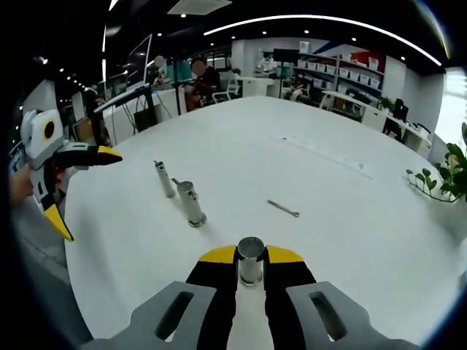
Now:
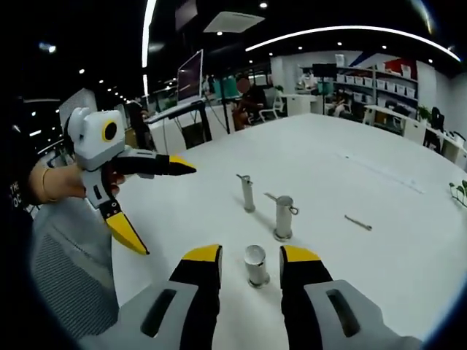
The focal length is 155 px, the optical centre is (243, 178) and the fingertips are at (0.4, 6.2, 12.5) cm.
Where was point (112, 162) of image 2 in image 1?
[55, 158]
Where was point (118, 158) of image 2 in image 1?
[58, 153]
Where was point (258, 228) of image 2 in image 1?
[176, 214]
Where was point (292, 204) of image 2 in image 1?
[192, 189]
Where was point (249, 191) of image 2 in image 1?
[164, 177]
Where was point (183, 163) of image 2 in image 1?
[110, 153]
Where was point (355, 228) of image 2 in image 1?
[279, 214]
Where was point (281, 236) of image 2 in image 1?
[194, 222]
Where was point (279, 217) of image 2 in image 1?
[185, 203]
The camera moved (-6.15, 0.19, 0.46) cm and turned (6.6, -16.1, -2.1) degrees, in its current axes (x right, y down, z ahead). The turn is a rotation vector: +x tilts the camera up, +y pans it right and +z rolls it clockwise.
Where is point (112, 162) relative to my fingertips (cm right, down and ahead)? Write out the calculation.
In image 1: (55, 158)
Lens distortion: too large to triangulate
Depth ≈ 15.1 cm
Right of the camera ≈ -17.5 cm
Down from the camera ≈ -2.0 cm
Offset = (right, down, depth) - fingertips = (-17.5, -2.0, 15.1) - (0.4, 6.2, 12.5) = (-17.9, -8.2, 2.6) cm
Would the fingertips close on that exact spot? no
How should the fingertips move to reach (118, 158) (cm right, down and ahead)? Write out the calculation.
In image 1: (58, 153)
Lens distortion: too large to triangulate
Depth ≈ 15.6 cm
Right of the camera ≈ -16.7 cm
Down from the camera ≈ -2.6 cm
Offset = (right, down, depth) - fingertips = (-16.7, -2.6, 15.6) - (0.4, 6.2, 12.5) = (-17.1, -8.8, 3.1) cm
Would the fingertips close on that exact spot? no
